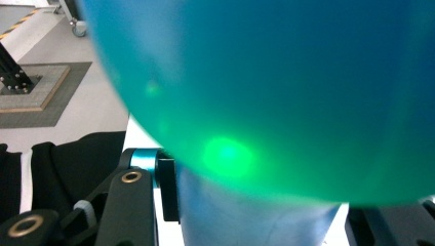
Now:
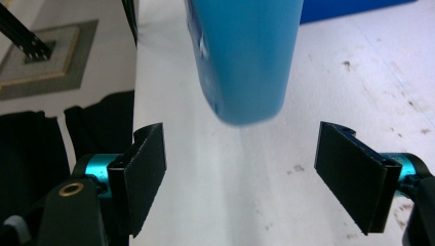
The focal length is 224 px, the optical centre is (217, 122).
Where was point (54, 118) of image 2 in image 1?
[18, 153]
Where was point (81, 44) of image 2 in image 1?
[68, 83]
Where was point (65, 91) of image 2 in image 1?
[37, 127]
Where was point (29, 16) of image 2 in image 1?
[20, 51]
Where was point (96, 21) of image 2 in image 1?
[90, 63]
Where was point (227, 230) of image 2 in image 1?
out of view
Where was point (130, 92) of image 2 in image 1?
[119, 133]
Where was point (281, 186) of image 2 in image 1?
out of view
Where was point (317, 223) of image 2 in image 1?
out of view
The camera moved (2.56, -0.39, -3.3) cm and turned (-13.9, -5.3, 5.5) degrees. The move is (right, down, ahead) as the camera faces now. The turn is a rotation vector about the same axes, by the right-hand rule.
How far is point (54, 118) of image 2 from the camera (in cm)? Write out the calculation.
In image 1: (18, 153)
Lens distortion: small
Without the rotation = (18, 153) rotated by (13.9, 5.3, -5.5) degrees = (56, 115)
Parallax in y = 115 - 118 = -3 px, too small to triangulate
Depth by eye ≈ 40.4 cm
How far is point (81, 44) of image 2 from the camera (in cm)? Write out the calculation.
In image 1: (68, 83)
Lens distortion: small
Without the rotation = (68, 83) rotated by (13.9, 5.3, -5.5) degrees = (82, 42)
Parallax in y = 42 - 44 = -2 px, too small to triangulate
Depth by eye ≈ 141.5 cm
